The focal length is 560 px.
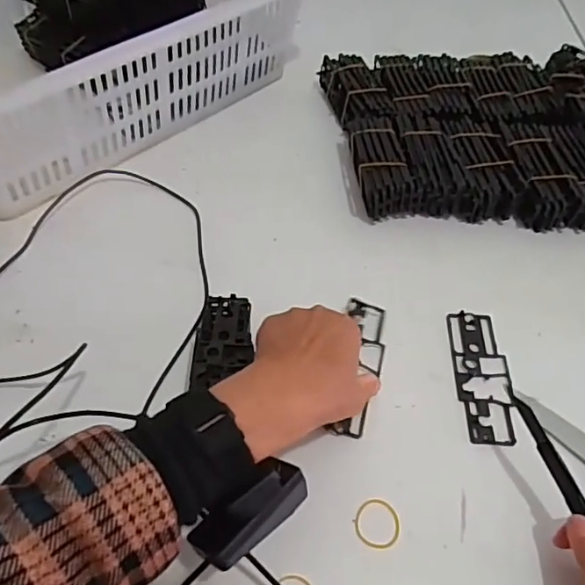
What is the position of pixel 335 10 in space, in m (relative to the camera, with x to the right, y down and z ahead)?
(0.070, -0.456, 0.901)

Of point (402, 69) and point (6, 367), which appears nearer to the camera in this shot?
point (6, 367)

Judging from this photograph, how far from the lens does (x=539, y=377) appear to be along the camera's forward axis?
46.4 centimetres

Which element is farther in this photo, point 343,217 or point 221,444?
point 343,217

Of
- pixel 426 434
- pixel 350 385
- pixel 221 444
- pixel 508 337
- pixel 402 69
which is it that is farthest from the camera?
pixel 402 69

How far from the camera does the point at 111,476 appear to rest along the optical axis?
0.267m

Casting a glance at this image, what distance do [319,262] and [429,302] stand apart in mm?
110

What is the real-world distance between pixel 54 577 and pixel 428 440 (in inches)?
11.02

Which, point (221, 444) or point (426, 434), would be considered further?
point (426, 434)

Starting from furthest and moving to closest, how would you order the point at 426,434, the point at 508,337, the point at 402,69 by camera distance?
the point at 402,69
the point at 508,337
the point at 426,434

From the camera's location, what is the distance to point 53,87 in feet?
1.598

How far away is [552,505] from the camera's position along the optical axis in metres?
0.399

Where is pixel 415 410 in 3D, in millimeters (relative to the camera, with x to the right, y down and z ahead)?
(98, 94, 445)

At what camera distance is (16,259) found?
1.752 ft

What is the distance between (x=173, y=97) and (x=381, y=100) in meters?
0.235

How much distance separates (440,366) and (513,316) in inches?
3.63

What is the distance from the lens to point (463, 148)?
0.588 meters

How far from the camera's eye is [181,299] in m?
0.505

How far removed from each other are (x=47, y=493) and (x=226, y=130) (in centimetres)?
51.9

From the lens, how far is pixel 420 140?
0.593m

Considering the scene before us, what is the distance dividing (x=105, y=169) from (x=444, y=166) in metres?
0.362

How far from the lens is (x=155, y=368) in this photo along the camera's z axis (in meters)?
0.460

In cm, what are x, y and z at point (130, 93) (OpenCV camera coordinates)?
(-16.4, -20.2, 56.5)
